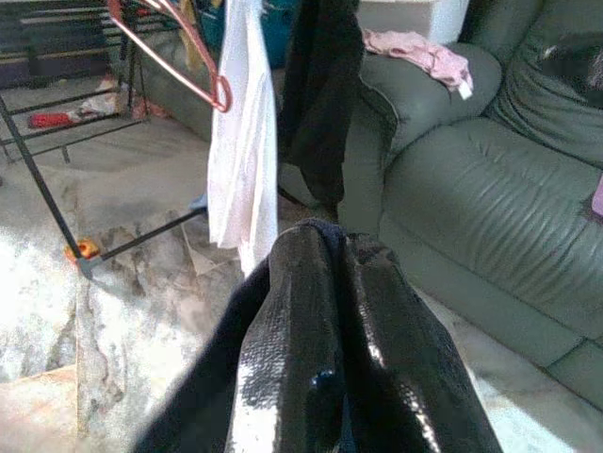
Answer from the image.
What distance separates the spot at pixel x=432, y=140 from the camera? about 88.3 centimeters
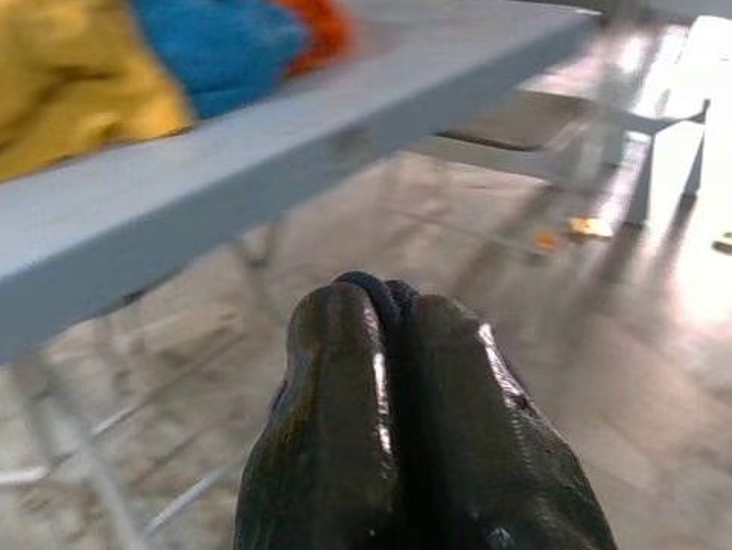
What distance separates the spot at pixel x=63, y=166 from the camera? about 37.5 centimeters
